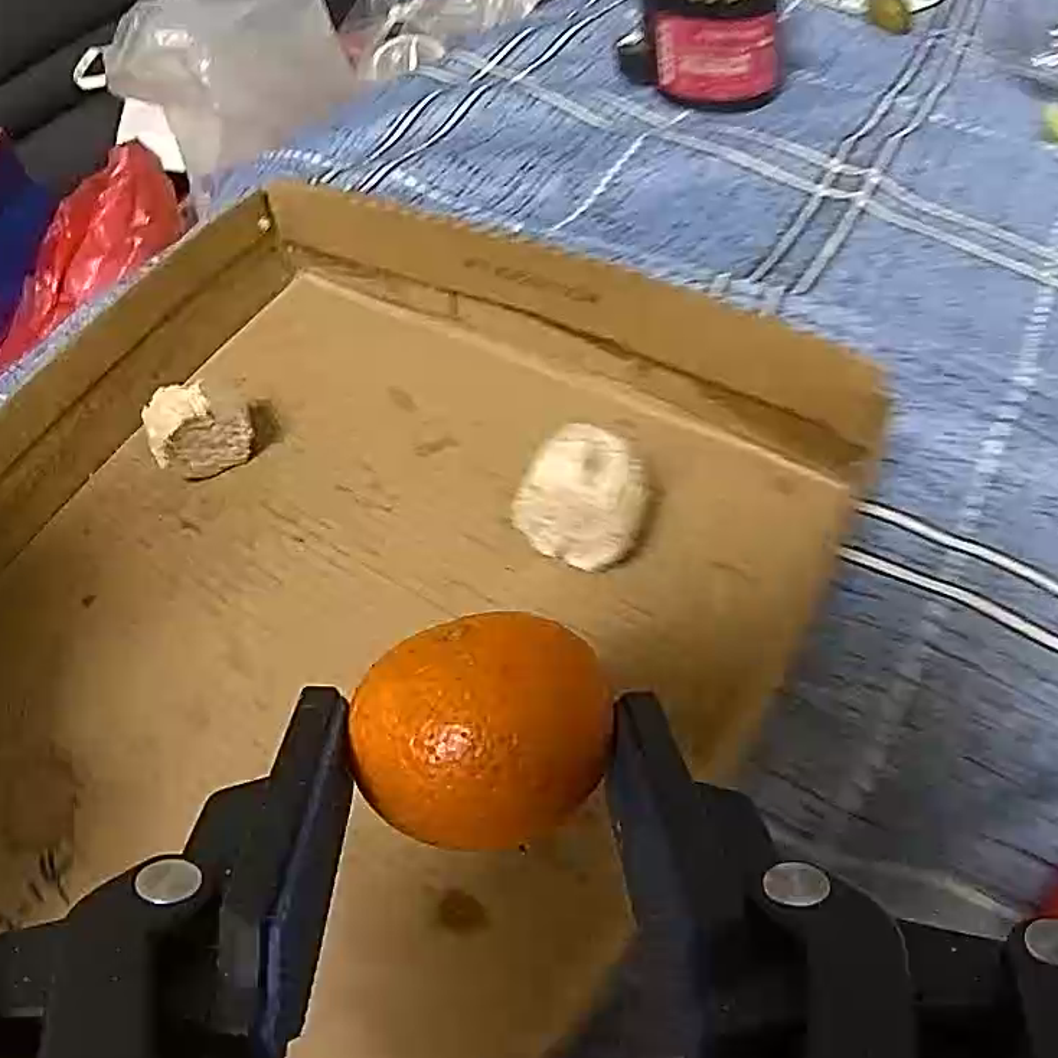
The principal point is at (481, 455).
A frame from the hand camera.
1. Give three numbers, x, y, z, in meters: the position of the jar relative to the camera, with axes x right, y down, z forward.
(0.091, -0.172, 0.296)
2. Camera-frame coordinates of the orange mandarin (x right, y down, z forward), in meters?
(0.001, 0.029, 0.101)
